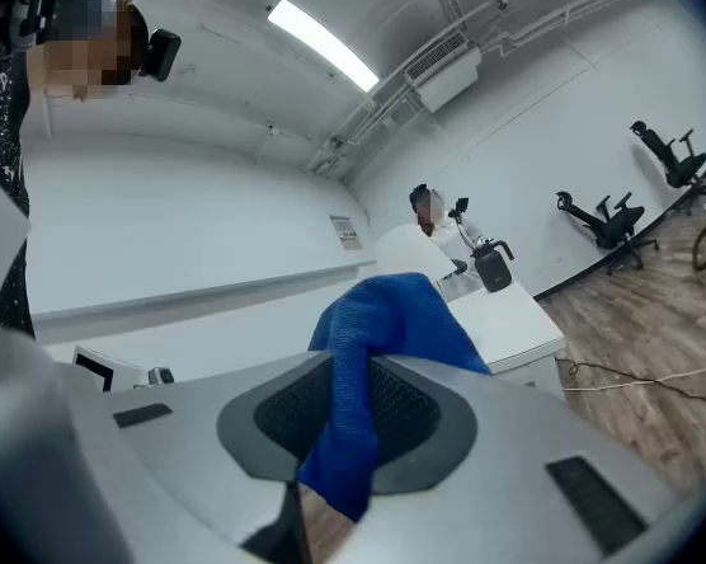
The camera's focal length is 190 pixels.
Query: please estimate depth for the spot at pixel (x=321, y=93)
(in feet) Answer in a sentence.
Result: The camera is separated from the spot at pixel (x=321, y=93) by 5.5 ft.
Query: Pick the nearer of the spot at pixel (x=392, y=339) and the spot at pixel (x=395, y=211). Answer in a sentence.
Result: From the camera's viewpoint, the closer of the spot at pixel (x=392, y=339) and the spot at pixel (x=395, y=211) is the spot at pixel (x=392, y=339).
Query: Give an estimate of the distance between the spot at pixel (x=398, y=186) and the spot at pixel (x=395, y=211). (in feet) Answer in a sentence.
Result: The direct distance between the spot at pixel (x=398, y=186) and the spot at pixel (x=395, y=211) works out to 1.4 ft.
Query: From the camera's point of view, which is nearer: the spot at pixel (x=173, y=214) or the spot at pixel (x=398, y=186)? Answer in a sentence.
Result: Of the spot at pixel (x=398, y=186) and the spot at pixel (x=173, y=214), the one nearer the lens is the spot at pixel (x=173, y=214).
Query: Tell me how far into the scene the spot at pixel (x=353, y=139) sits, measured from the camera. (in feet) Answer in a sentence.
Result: The image puts the spot at pixel (x=353, y=139) at a depth of 8.0 ft.
